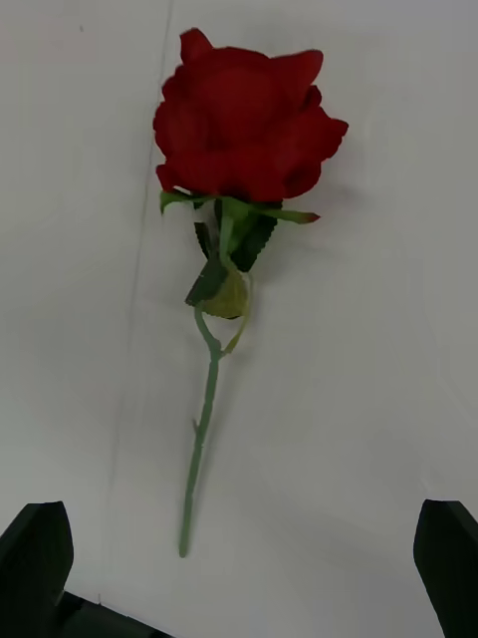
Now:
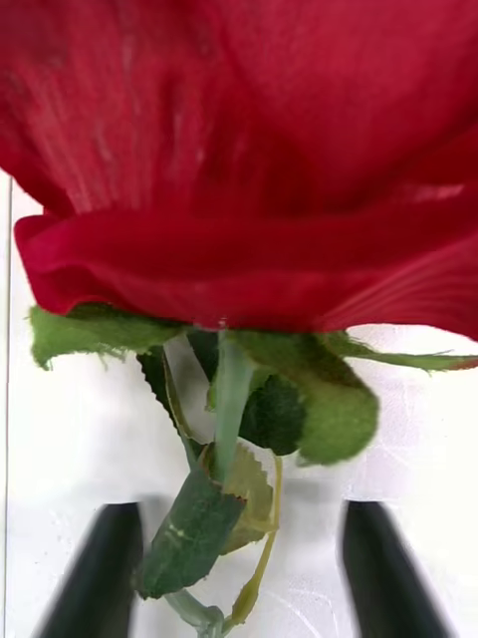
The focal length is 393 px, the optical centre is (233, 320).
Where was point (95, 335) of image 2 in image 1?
[178, 200]
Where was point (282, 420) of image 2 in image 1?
[247, 250]
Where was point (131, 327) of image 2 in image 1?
[189, 198]
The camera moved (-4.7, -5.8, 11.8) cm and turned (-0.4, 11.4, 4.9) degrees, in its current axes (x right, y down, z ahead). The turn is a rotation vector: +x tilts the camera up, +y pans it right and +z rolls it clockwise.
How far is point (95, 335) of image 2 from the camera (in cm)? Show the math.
In image 1: (178, 200)
Lens distortion: small
Without the rotation = (178, 200) rotated by (0.4, -11.4, -4.9) degrees = (84, 199)
Parallax in y = 199 - 335 = -136 px
Pixels from centre = 199 - 320 = -121 px
Depth = (focal length * move down - pixels from centre * move ahead) / parallax = (393 * (-5.8) - (-121) * 11.8) / (-136) = (-2279.4 - (-1427.8)) / (-136) = -851.6 / (-136) = 6.3 cm
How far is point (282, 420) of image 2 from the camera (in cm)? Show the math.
In image 1: (247, 250)
Lens distortion: small
Without the rotation = (247, 250) rotated by (0.4, -11.4, -4.9) degrees = (162, 249)
Parallax in y = 249 - 420 = -171 px
Pixels from centre = 249 - 320 = -71 px
Depth = (focal length * move down - pixels from centre * move ahead) / parallax = (393 * (-5.8) - (-71) * 11.8) / (-171) = (-2279.4 - (-837.8)) / (-171) = -1441.6 / (-171) = 8.4 cm
